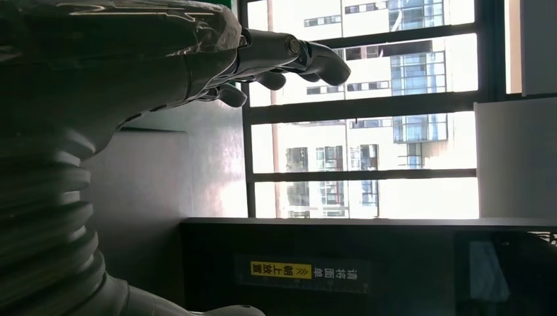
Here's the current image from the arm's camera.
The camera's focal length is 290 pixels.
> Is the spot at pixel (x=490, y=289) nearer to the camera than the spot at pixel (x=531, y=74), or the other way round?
The spot at pixel (x=490, y=289)
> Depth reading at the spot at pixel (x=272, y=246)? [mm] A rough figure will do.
406 millimetres
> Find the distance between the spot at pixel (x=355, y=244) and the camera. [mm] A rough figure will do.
383 millimetres
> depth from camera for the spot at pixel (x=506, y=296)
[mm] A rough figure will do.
345 millimetres
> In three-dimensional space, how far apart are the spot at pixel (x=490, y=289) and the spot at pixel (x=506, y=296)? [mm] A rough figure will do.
18 millimetres
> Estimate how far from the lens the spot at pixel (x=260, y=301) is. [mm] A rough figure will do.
413 millimetres
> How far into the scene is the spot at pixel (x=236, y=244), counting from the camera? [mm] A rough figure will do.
418 millimetres
